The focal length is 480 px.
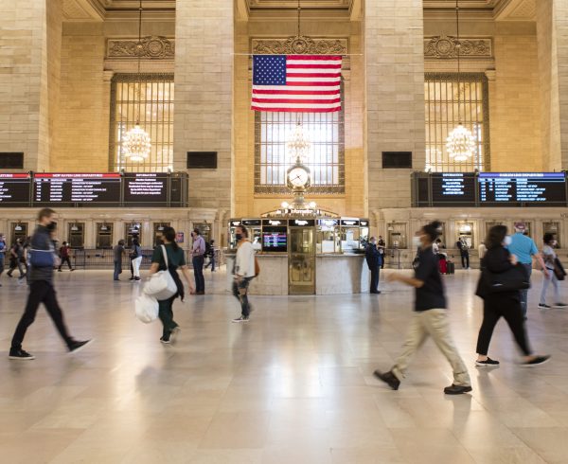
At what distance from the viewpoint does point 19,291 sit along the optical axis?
11.8 m

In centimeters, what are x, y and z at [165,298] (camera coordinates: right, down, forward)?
(-148, 83, 596)

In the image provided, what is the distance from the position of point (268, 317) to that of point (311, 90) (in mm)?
12116

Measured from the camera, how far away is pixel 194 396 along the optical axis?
3.86 m

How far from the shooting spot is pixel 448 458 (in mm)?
2717

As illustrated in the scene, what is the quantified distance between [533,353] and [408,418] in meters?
2.23

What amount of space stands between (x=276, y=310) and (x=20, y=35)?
18826 mm

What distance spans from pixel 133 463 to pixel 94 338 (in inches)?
152

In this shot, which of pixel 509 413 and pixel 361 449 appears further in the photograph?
pixel 509 413

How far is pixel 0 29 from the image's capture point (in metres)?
20.4

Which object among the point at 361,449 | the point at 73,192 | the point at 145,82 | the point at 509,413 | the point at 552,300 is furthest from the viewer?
the point at 145,82

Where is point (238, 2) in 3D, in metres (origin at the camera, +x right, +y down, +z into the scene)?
(-2.26, -11.32, 23.62)

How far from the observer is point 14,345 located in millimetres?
5078

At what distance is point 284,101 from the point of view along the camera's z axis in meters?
17.9

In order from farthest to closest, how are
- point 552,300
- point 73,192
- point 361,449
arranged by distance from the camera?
point 73,192
point 552,300
point 361,449

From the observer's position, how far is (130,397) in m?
3.85

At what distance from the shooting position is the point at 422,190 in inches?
769

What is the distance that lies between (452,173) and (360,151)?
311 inches

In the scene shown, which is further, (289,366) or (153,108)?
(153,108)

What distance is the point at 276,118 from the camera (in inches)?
1067

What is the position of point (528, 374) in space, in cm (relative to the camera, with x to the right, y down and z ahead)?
(228, 133, 446)

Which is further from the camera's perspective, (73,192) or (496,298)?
(73,192)

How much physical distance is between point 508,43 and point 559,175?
37.6ft
